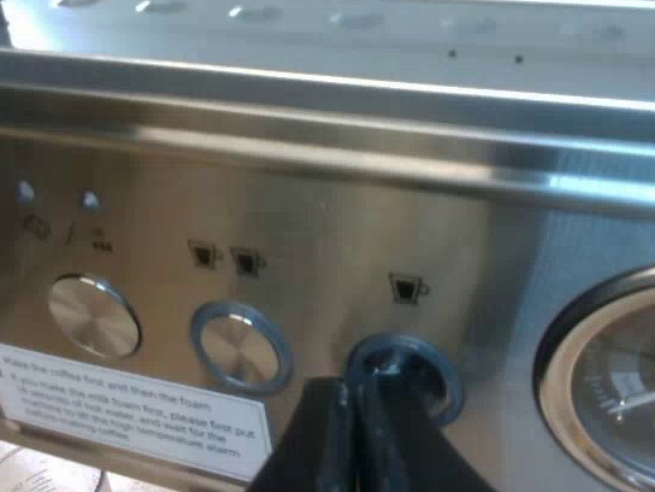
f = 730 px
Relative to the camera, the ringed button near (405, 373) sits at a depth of 11.9 cm.
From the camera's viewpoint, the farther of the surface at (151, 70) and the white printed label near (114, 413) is the white printed label near (114, 413).
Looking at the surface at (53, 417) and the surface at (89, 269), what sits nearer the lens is the surface at (89, 269).
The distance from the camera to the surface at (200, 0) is 12.4 cm.
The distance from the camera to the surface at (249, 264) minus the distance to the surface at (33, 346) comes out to -3.4 cm.
